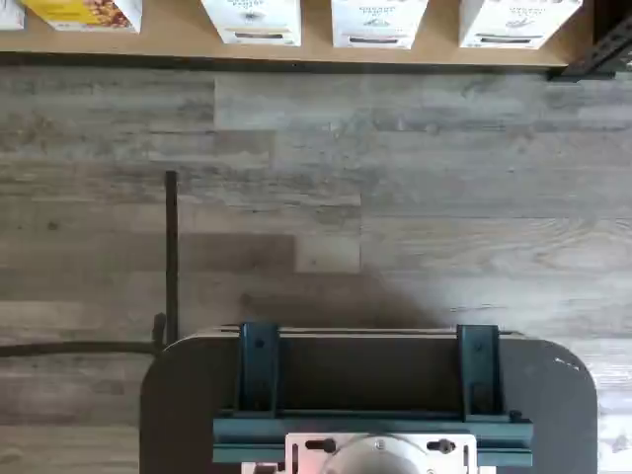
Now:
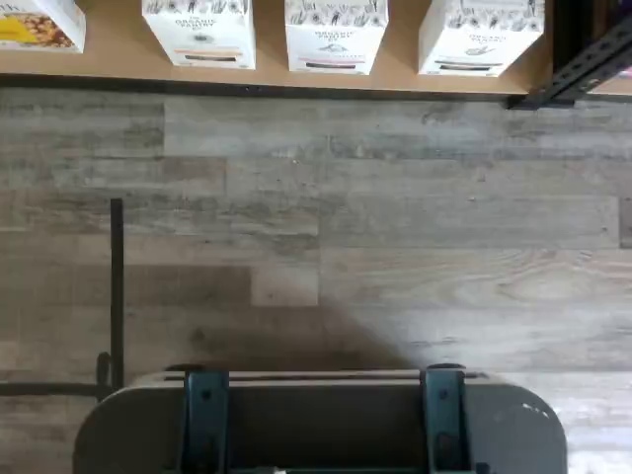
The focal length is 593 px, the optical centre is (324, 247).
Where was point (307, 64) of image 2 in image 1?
[351, 39]
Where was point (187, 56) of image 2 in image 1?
[236, 34]
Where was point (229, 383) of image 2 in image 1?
[280, 335]
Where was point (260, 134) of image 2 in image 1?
[304, 109]
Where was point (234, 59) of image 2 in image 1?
[281, 36]
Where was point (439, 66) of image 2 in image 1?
[480, 39]
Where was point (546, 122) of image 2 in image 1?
[586, 94]
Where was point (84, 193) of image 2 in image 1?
[141, 165]
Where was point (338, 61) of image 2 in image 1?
[380, 36]
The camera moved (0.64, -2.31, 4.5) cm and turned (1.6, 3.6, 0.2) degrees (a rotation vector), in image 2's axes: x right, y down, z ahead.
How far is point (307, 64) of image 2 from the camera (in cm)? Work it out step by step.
Match in image 1: (351, 39)
Lens distortion: small
With the camera's turn undone = (351, 39) rotated by (-1.6, -3.6, -0.2) degrees = (313, 58)
Shift in x = 313 − 307 = 6 px, too small to triangulate
Depth ≈ 85.2 cm
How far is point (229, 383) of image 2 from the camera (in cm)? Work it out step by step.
Match in image 1: (280, 335)
Lens distortion: small
With the camera's turn undone = (280, 335) rotated by (-1.6, -3.6, -0.2) degrees = (242, 353)
Shift in y = 353 − 383 = -30 px
Pixels from centre = 353 − 247 = 106 px
Depth = (focal length × move down − pixels from centre × move ahead) / shift = (593 × (-2.31) − 106 × 4.5) / (-30) = (-1369.83 − 477) / (-30) = -1846.83 / (-30) = 61.6 cm
